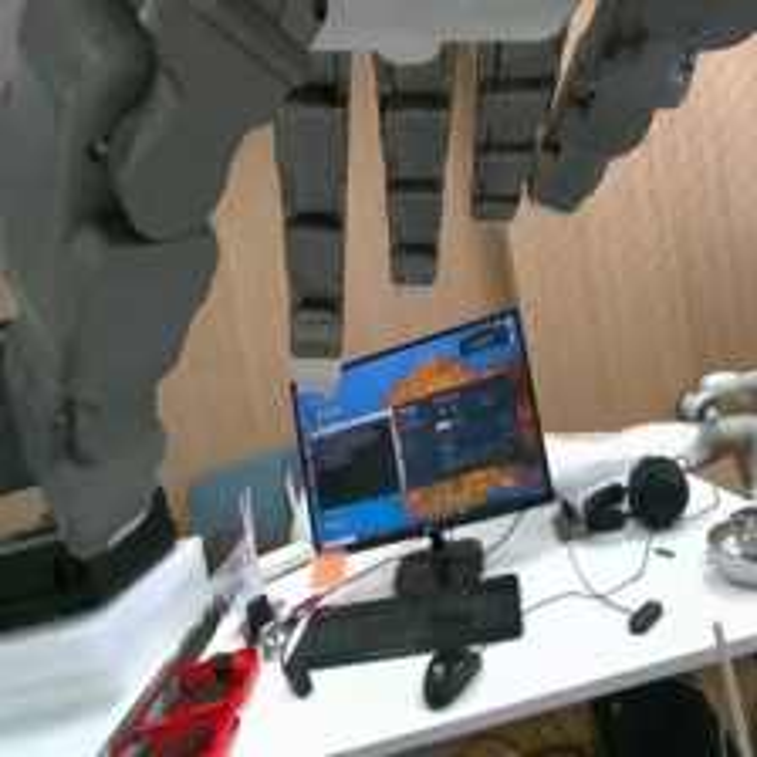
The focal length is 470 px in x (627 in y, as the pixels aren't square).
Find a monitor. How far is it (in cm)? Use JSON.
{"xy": [441, 430], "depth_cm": 105.1}
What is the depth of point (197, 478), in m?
2.884
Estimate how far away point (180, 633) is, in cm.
117.6
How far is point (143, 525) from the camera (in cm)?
116.1
